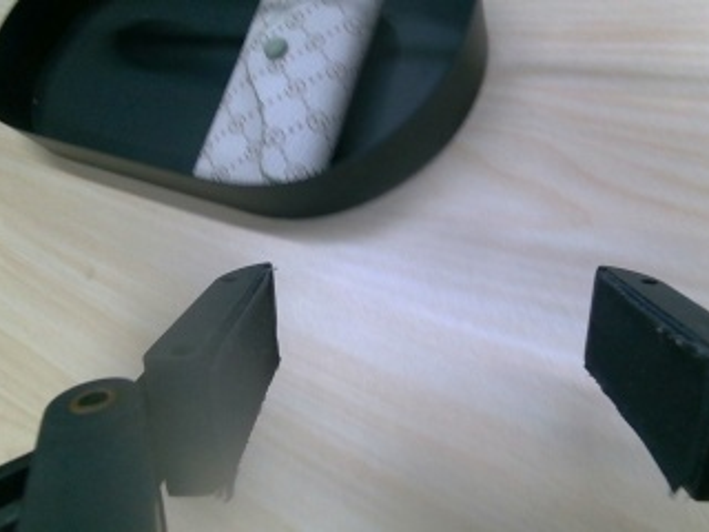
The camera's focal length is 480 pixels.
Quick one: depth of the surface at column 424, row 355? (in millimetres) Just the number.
164
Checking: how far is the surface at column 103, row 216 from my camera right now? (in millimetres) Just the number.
251
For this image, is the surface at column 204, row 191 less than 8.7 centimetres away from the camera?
No.
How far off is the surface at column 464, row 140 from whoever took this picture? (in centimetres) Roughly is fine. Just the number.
19
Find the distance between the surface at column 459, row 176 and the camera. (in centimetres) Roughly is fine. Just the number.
18
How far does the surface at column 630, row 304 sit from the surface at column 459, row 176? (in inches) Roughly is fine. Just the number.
4
